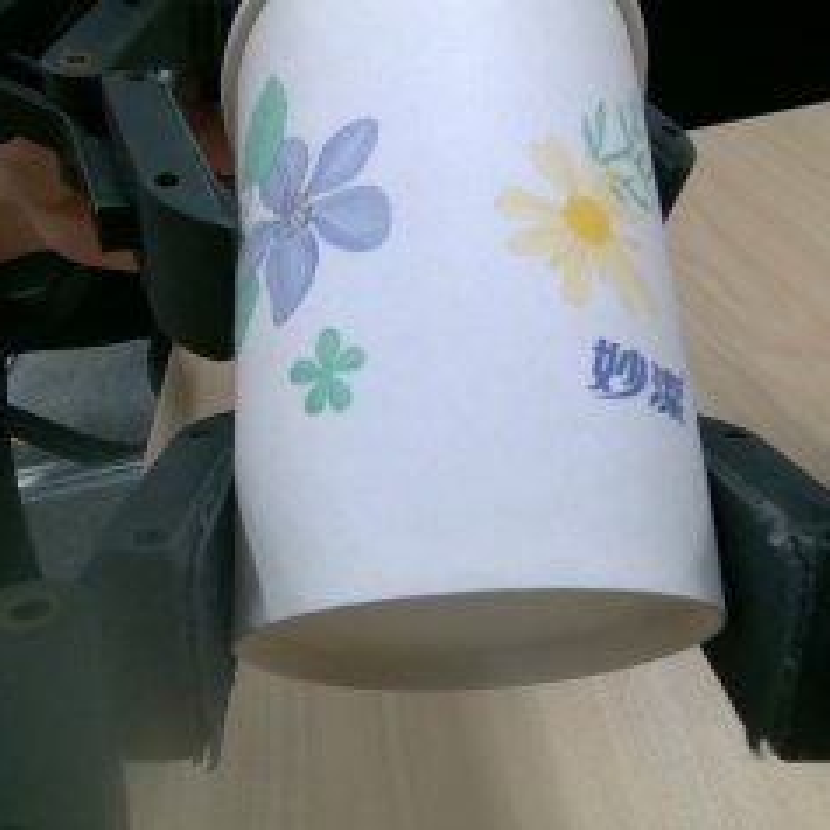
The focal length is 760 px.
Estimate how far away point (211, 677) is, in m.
0.068
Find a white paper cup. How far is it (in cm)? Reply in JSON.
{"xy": [474, 551], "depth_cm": 5.9}
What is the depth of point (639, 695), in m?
0.181
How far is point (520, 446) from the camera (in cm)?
6.1
